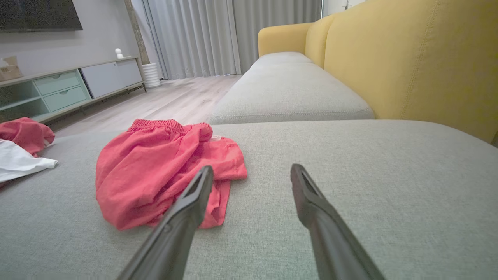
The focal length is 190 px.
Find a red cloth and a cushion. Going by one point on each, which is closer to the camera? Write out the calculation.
Red cloth: pixel (151, 160), depth ≈ 23.6 cm
Cushion: pixel (284, 91), depth ≈ 70.0 cm
Comparison: 23.6 < 70.0
Closer to the camera: red cloth
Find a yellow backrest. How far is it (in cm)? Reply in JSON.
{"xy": [412, 48], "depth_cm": 46.3}
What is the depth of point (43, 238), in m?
0.208
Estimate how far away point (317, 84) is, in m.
0.783
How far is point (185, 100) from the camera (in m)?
2.178
